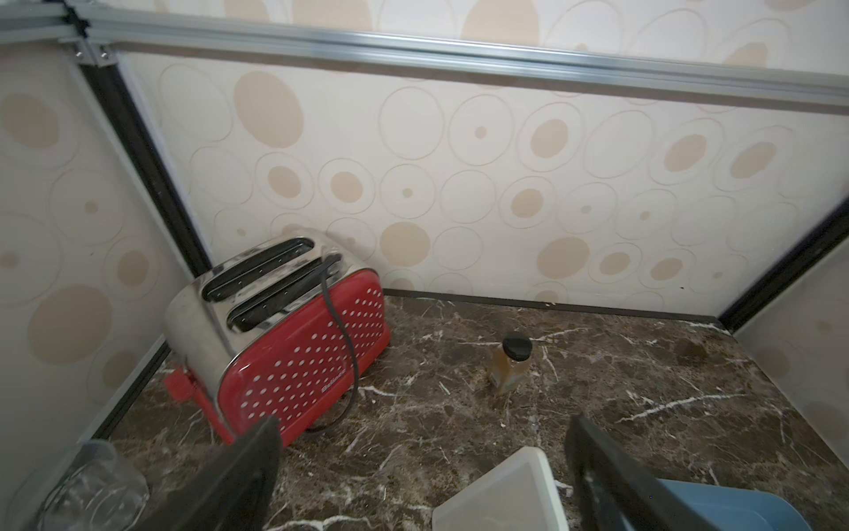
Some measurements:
Is the gripper more to the left than the black lid at (517, 345) is? Answer: Yep
Along the approach direction, how far must the gripper still advance to reach the red toaster? A rough figure will do. Answer: 19cm
Say the depth of the black lid at (517, 345). A rough figure will do. Answer: 45cm
To center the gripper on the red toaster, go left or right? Answer: Left
